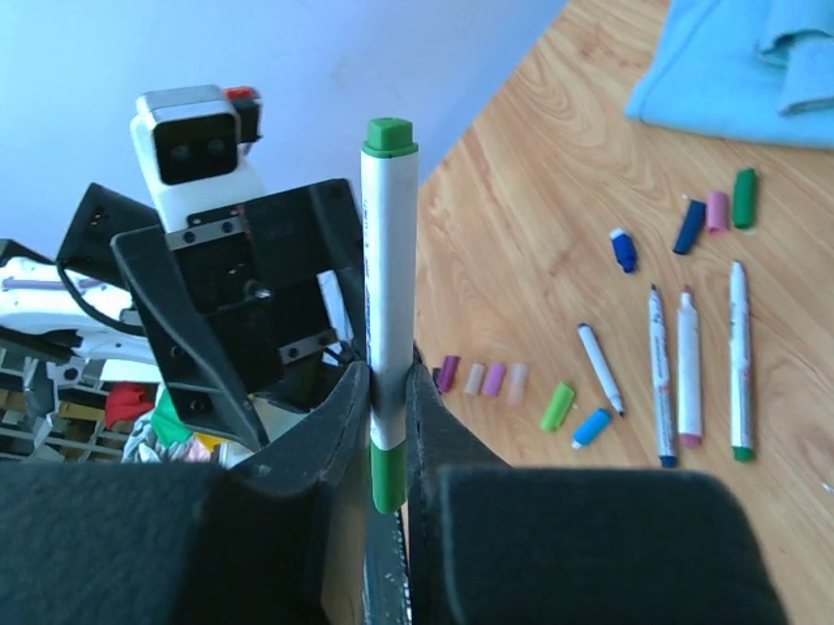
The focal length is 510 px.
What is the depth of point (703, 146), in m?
0.39
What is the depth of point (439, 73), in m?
0.71
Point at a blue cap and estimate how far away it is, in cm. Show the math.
Pixel: (696, 214)
Opposite edges: (682, 254), (700, 202)
Apparent size = √((700 − 682)² + (254 − 202)²) = 55 px
Actual size ≈ 4.0 cm
Depth = focal length × actual size ÷ apparent size = 510 × 4.0 ÷ 55 = 37.1 cm
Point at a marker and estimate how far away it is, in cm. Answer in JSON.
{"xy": [388, 150], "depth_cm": 10.8}
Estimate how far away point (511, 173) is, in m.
0.59
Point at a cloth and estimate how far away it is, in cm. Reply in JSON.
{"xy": [710, 83], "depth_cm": 37.1}
